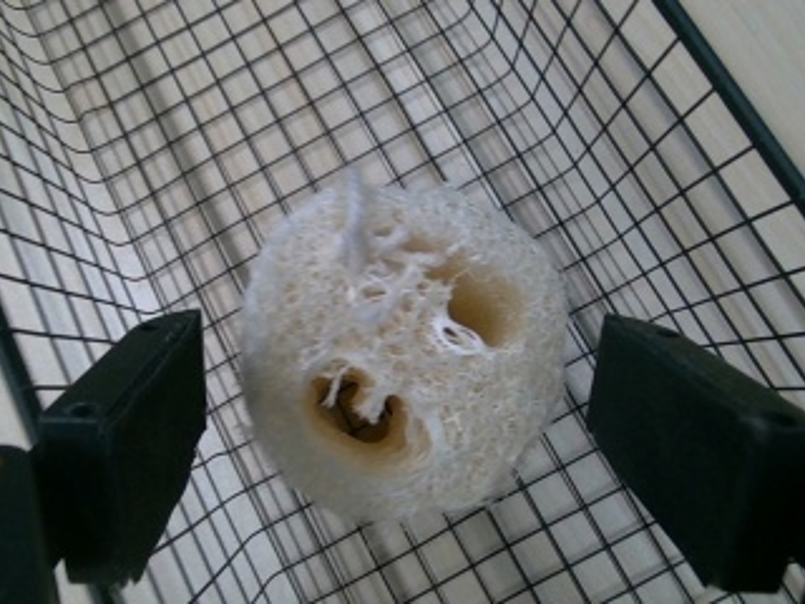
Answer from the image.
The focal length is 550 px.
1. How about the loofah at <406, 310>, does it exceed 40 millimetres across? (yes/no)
yes
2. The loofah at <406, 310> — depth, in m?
0.095 metres
